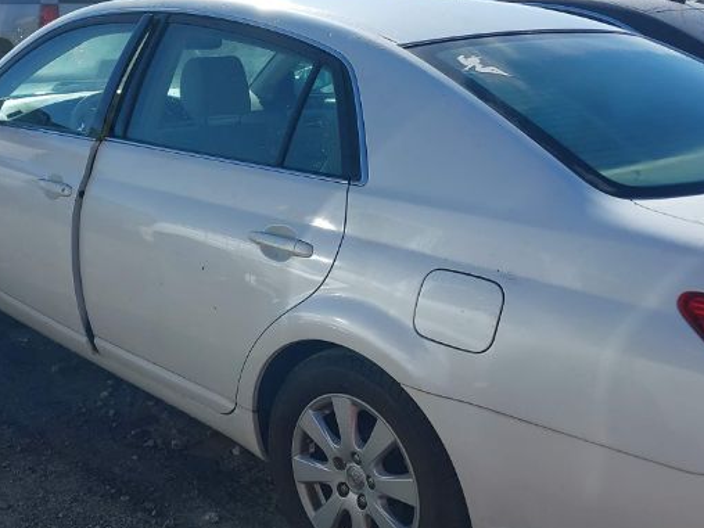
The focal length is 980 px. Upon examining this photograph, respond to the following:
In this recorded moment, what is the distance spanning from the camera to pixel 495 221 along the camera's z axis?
96.1 inches

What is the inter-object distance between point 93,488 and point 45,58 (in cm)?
189

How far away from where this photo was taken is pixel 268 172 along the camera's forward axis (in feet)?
9.90

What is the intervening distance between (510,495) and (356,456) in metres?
0.53

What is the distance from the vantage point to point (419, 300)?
251 cm

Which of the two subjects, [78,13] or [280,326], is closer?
[280,326]

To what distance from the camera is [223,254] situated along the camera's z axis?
9.97ft

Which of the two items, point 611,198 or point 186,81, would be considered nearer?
point 611,198

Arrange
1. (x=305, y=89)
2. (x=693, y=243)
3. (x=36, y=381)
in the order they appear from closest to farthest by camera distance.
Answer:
(x=693, y=243) < (x=305, y=89) < (x=36, y=381)

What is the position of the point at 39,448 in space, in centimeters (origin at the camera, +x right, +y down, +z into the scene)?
(-123, 73, 381)

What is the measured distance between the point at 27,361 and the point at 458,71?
110 inches

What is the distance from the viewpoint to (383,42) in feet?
9.58

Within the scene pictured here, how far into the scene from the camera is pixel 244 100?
3.38m

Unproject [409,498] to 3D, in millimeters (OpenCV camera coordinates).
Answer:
(155, 634, 2657)

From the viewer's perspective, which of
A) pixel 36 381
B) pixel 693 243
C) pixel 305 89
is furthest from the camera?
pixel 36 381

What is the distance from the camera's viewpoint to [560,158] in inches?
98.4

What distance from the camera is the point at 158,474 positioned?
3624 millimetres

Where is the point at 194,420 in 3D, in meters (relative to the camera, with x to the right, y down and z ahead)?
(-0.66, 0.66, 4.08)

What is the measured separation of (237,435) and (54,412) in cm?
124

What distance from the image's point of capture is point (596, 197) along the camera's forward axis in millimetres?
2372

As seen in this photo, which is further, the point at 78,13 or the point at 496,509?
the point at 78,13

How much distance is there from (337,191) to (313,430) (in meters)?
0.70

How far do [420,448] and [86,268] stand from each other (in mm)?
1650
